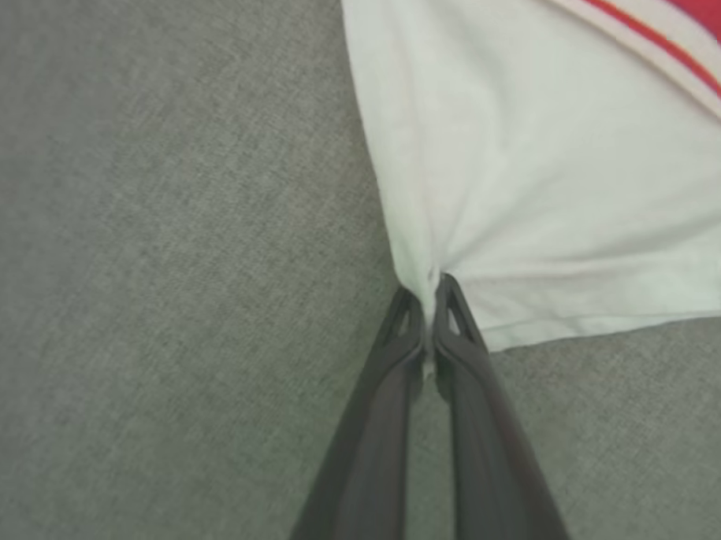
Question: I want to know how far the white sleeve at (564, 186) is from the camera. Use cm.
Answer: 10.2 cm.

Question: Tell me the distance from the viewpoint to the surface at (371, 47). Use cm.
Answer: 10.4 cm.

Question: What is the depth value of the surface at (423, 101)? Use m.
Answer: 0.104 m.

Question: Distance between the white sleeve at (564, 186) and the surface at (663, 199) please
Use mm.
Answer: 29 mm.

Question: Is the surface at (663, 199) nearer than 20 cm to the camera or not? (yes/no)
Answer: Yes.

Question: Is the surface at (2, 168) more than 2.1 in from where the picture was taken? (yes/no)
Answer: Yes.

